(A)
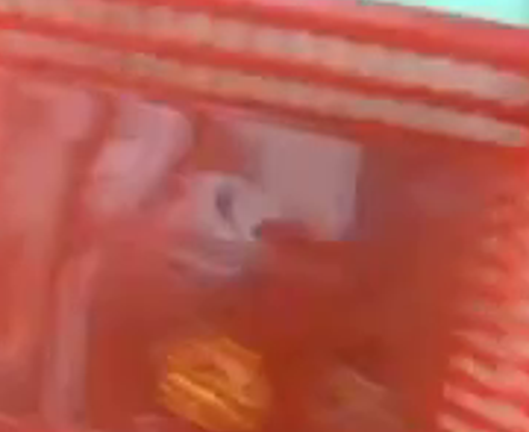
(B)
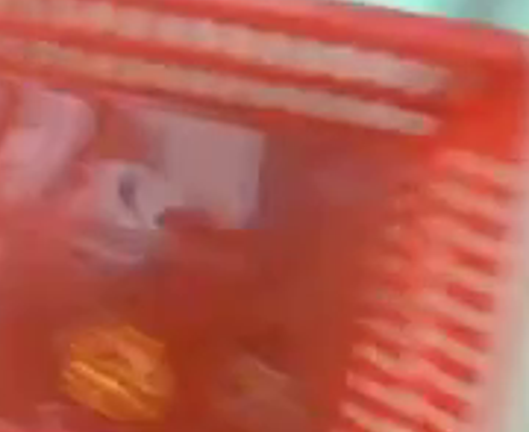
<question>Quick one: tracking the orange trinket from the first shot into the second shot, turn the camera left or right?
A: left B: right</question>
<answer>A</answer>
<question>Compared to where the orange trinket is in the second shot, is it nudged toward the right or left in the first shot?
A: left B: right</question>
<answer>B</answer>
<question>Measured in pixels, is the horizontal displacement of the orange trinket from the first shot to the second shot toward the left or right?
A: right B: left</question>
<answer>B</answer>
